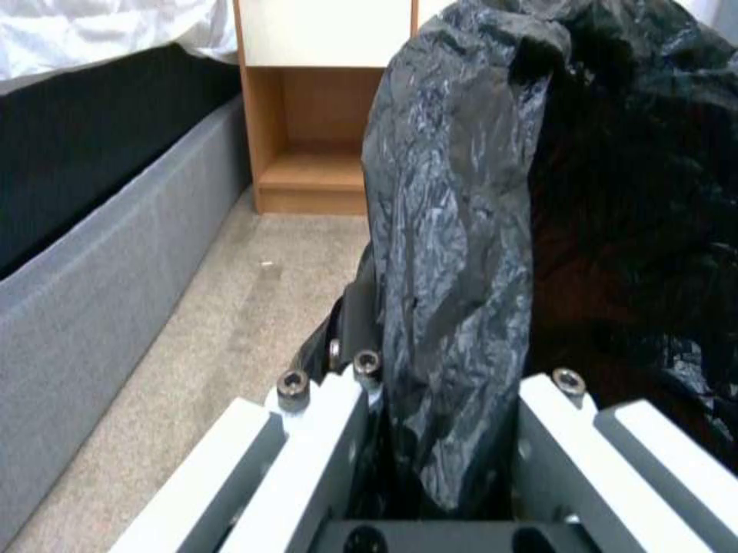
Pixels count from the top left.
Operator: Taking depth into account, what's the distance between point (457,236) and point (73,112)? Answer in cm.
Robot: Approximately 60.8 cm
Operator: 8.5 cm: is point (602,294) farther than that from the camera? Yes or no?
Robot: Yes
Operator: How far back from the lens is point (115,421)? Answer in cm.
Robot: Approximately 51.8 cm
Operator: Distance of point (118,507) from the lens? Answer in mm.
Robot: Approximately 434 mm
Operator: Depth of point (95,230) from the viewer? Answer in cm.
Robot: Approximately 51.7 cm
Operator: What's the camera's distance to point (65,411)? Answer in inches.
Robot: Approximately 18.1 in
